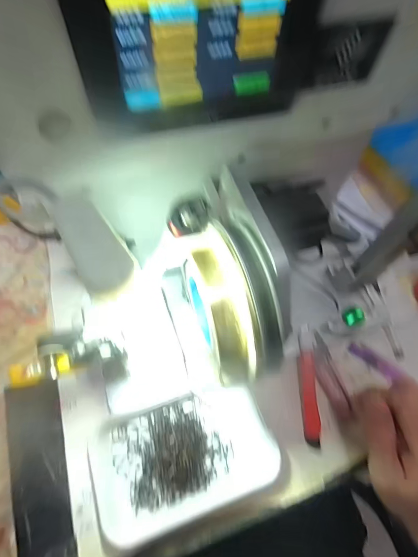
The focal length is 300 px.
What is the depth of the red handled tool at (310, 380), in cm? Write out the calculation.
Edges: (303, 326), (313, 447)
Real span across the view ≈ 13.3 cm
Span in pixels = √((313 − 303)² + (447 − 326)²) = 121 px
Distance = focal length × real span / span in pixels = 300 × 13.3 / 121 = 33.0 cm
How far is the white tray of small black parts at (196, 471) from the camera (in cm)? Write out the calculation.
Edges: (99, 526), (276, 441)
Real span across the view ≈ 19.2 cm
Span in pixels = √((276 − 99)² + (526 − 441)²) = 196 px
Distance = focal length × real span / span in pixels = 300 × 19.2 / 196 = 29.4 cm
